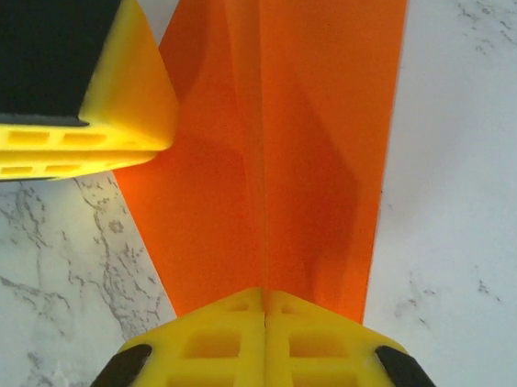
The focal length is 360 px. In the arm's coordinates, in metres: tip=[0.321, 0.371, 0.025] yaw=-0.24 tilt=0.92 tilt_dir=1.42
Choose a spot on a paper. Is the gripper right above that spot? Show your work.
Paper: at (262, 196)
Where the gripper would land: (270, 314)
Error right in the image ≈ -0.002 m
Error up in the image ≈ 0.035 m
Image right, in the arm's axes = (cos(yaw), sin(yaw)) = (cos(-0.24), sin(-0.24)) = (0.971, -0.238)
Image up, in the arm's axes = (-sin(yaw), cos(yaw)) = (0.238, 0.971)
Move = error right × image right + error up × image up = -0.002 × (0.971, -0.238) + 0.035 × (0.238, 0.971) = (0.006, 0.034) m
Goal = tip + move = (0.321, 0.371) + (0.006, 0.034) = (0.327, 0.405) m
Distance to move = √(0.006² + 0.034²) = 0.035 m
Lined up (within 0.02 m)? 0.035 ≥ 0.02, so no
